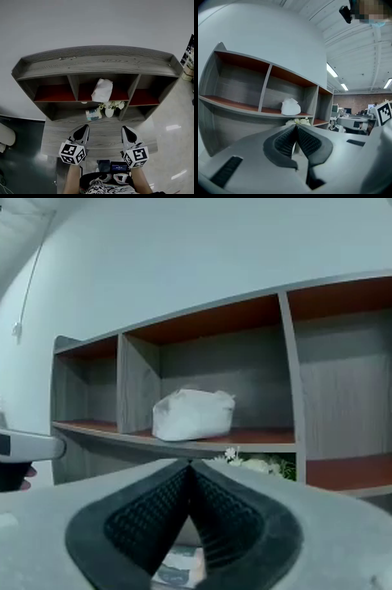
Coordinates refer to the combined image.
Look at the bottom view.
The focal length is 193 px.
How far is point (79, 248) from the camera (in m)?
0.798
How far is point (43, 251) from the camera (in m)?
1.095
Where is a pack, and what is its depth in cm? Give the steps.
Location: (192, 414)
Edges: (153, 415), (232, 415)
Apparent size = 232 - 153 = 79 px
Actual size ≈ 12.8 cm
Distance = focal length · actual size / apparent size = 193 · 12.8 / 79 = 31.3 cm
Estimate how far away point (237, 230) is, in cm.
43.7
